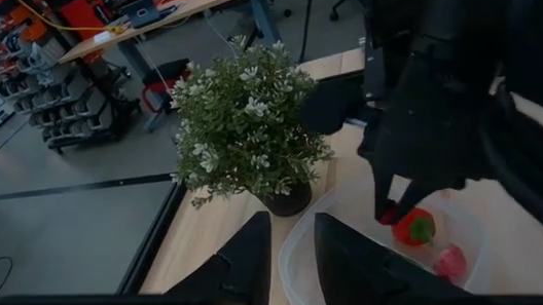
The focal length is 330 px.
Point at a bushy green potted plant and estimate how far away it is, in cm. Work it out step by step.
Location: (249, 149)
Edges: (251, 47), (253, 193)
Apparent span = √((253 - 251)² + (193 - 47)²) = 146 px
Physical span ≈ 14.9 cm
Distance from the camera = focal length · physical span / apparent span = 330 · 14.9 / 146 = 33.7 cm
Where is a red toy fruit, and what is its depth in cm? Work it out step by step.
Location: (413, 231)
Edges: (401, 241), (432, 216)
Apparent span = √((432 - 401)² + (241 - 216)²) = 40 px
Physical span ≈ 3.8 cm
Distance from the camera = focal length · physical span / apparent span = 330 · 3.8 / 40 = 31.4 cm
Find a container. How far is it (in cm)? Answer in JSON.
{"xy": [347, 203], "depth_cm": 40.1}
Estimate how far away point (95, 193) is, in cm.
248.9
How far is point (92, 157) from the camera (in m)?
2.95
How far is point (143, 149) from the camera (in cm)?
265.5
